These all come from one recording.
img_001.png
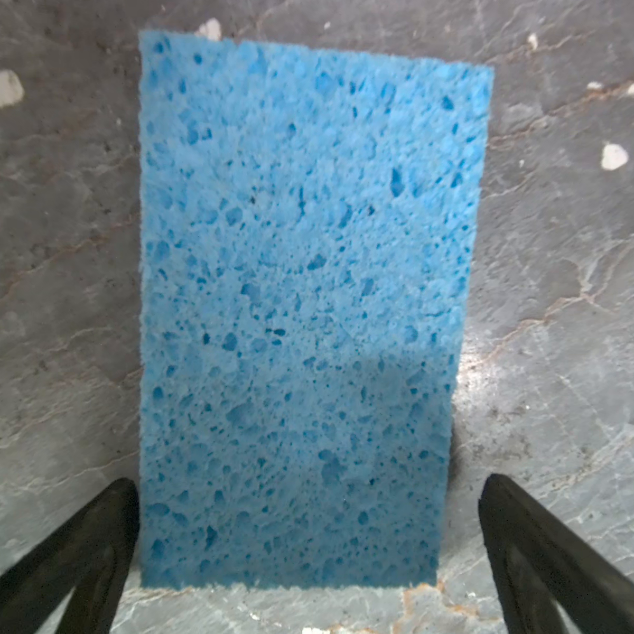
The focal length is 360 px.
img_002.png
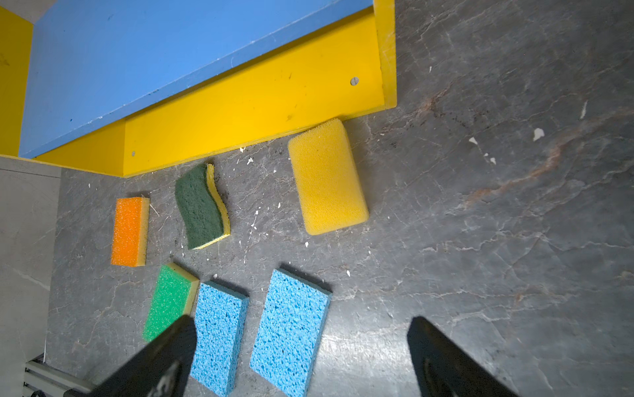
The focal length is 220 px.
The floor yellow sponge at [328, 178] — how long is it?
approximately 11.2cm

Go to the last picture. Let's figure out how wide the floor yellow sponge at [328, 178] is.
approximately 7.1cm

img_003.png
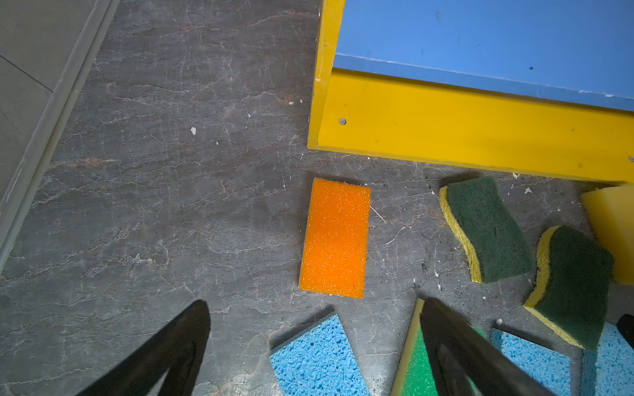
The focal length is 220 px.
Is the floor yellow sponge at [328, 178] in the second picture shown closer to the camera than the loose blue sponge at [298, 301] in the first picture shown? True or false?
false

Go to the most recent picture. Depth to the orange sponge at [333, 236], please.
approximately 24.2cm

